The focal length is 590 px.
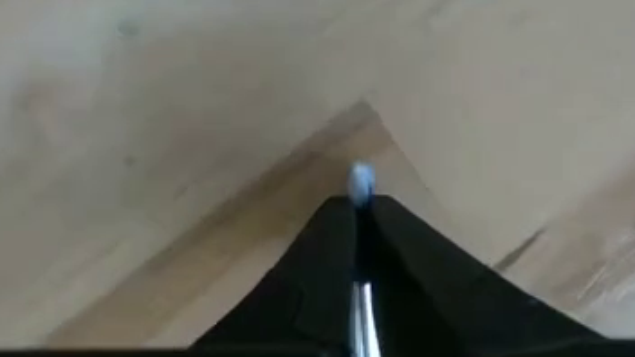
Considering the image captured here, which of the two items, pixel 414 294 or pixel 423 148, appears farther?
pixel 423 148

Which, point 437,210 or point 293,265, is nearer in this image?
point 293,265

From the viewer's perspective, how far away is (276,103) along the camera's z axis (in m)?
0.099

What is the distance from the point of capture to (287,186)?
0.102 metres

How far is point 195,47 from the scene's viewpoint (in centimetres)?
9.5

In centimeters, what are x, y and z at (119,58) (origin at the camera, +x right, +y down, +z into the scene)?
(-3.2, -1.9, 9.3)

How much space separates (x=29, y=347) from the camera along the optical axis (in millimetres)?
98

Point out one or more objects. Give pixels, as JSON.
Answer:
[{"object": "silver shaft", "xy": [365, 345]}]

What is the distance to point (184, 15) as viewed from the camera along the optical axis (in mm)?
94

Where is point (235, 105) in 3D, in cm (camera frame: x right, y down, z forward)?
(-1.4, -1.2, 9.8)

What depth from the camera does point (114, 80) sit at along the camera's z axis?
3.68 inches

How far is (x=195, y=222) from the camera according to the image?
0.100 metres

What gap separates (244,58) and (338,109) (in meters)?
0.018

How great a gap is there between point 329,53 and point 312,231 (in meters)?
0.031

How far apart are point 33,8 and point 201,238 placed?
46mm

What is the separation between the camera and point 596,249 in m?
0.115

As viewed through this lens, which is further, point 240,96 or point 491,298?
point 240,96

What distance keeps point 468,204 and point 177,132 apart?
0.053 metres
